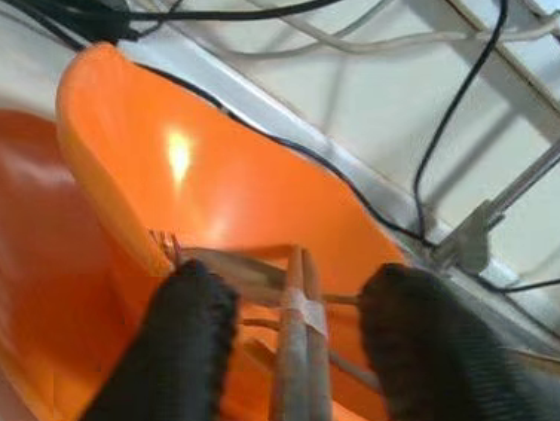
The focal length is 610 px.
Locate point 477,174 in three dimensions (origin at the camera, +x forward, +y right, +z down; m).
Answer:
(0.671, 0.216, -0.038)

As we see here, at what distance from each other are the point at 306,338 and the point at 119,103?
140mm

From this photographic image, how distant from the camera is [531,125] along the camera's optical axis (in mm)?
654

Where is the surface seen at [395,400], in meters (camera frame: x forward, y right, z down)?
(0.080, 0.015, 0.026)

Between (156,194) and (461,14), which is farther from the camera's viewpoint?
(461,14)

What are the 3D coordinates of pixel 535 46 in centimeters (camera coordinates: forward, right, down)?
(57.6, 23.6, -15.0)

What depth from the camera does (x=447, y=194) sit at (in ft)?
2.225

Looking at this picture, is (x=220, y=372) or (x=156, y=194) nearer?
(x=220, y=372)

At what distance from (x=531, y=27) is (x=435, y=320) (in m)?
0.532

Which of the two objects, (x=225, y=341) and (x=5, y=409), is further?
(x=5, y=409)

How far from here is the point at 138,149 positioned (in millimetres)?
244

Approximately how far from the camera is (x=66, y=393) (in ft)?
0.512

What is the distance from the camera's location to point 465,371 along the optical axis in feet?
0.231

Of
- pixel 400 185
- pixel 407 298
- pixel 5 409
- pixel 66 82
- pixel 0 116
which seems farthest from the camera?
pixel 400 185

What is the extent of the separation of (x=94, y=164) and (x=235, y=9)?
389 mm

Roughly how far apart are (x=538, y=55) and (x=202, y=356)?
58.7 centimetres

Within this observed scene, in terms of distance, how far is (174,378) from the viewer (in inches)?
2.74

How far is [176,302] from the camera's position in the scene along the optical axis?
0.287ft

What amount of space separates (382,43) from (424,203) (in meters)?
0.203

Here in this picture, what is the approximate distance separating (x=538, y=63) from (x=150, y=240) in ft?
1.780

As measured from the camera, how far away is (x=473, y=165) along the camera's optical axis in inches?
26.17

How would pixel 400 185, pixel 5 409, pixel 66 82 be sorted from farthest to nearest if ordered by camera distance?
pixel 400 185 → pixel 66 82 → pixel 5 409

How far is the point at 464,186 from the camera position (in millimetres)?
676
